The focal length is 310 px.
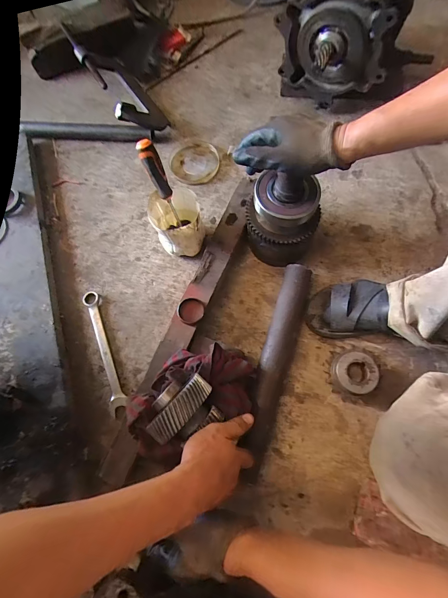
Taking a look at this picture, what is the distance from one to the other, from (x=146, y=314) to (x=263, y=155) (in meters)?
0.374

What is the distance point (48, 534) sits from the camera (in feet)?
0.748

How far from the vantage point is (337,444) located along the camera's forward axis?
21.01 inches

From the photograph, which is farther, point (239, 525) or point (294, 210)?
point (294, 210)

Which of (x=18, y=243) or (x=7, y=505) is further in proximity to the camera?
(x=18, y=243)

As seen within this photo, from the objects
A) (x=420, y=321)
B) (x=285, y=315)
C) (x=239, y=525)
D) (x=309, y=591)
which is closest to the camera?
(x=309, y=591)

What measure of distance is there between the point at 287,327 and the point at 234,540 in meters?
0.316

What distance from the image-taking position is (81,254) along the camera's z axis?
2.198 feet

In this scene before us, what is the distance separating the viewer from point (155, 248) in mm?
671

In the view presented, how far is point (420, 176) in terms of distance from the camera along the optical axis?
0.684 m

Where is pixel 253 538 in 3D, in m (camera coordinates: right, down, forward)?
(0.032, 0.261, 0.335)

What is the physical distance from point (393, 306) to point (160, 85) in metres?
0.818

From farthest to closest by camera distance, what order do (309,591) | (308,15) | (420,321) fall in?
(308,15) > (420,321) > (309,591)

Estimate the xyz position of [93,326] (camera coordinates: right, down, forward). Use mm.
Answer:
(-260, 54, 614)

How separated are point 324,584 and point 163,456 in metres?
0.257

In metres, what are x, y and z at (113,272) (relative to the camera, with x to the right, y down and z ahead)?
(-0.236, -0.055, 0.655)

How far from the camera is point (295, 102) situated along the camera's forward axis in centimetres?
79.2

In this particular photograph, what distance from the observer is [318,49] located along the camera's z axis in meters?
0.642

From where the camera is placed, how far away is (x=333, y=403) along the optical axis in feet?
1.821

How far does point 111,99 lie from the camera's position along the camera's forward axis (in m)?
0.838

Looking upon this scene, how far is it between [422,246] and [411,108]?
366 millimetres

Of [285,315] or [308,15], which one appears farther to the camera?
[308,15]

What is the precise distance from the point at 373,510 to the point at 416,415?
27.4 cm
